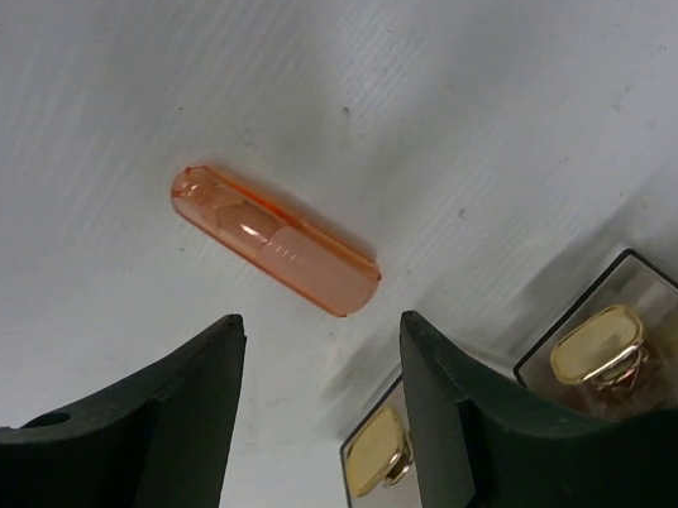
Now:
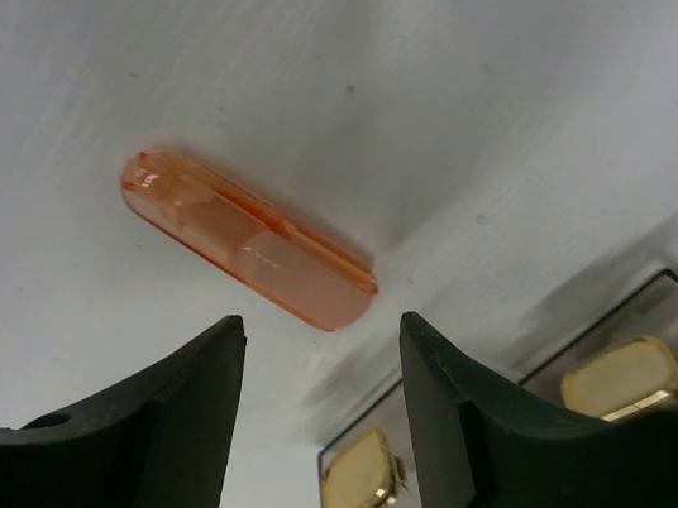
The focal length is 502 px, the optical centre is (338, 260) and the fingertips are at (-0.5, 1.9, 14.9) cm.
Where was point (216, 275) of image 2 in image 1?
[246, 268]
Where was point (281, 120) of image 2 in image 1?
[294, 137]
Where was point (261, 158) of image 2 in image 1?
[279, 169]
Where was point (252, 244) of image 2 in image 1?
[275, 239]
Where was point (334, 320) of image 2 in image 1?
[346, 306]
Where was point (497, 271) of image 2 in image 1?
[483, 259]
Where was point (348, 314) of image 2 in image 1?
[358, 299]
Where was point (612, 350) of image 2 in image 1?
[590, 321]
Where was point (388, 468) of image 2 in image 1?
[402, 435]
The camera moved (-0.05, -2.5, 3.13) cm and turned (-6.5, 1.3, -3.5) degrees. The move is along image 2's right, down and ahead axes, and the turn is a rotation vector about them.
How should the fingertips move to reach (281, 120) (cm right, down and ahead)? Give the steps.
Same point in image 1: (294, 137)
Lens distortion: small
Corrected for the turn = (294, 137) rotated by (6.5, -1.3, 3.5) degrees = (290, 71)
Parallax in y = 71 − 120 = -49 px
Pixels from centre = 71 − 260 = -189 px
Depth = (focal length × move down − pixels from centre × move ahead) / parallax = (502 × (-2.5) − (-189) × 3.13) / (-49) = (-1255 − (-591.57)) / (-49) = -663.43 / (-49) = 13.5 cm
Right of the camera = (x − centre x) × depth / focal length = (281 − 338) × 13.5 / 502 = -1.5 cm
Down from the camera = (y − centre y) × depth / focal length = (120 − 260) × 13.5 / 502 = -3.8 cm
From the fingertips = (right, down, depth) − fingertips = (-1.5, -3.8, 13.5) − (-0.5, 1.9, 14.9) = (-1.0, -5.7, -1.4) cm
Between the fingers? no
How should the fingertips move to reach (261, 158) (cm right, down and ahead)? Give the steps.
Same point in image 1: (279, 169)
Lens distortion: small
Corrected for the turn = (279, 169) rotated by (6.5, -1.3, 3.5) degrees = (273, 104)
Parallax in y = 104 − 158 = -54 px
Pixels from centre = 104 − 260 = -156 px
Depth = (focal length × move down − pixels from centre × move ahead) / parallax = (502 × (-2.5) − (-156) × 3.13) / (-54) = (-1255 − (-488.28)) / (-54) = -766.72 / (-54) = 14.2 cm
Right of the camera = (x − centre x) × depth / focal length = (261 − 338) × 14.2 / 502 = -2.2 cm
Down from the camera = (y − centre y) × depth / focal length = (158 − 260) × 14.2 / 502 = -2.9 cm
From the fingertips = (right, down, depth) − fingertips = (-2.2, -2.9, 14.2) − (-0.5, 1.9, 14.9) = (-1.7, -4.8, -0.7) cm
Between the fingers? no
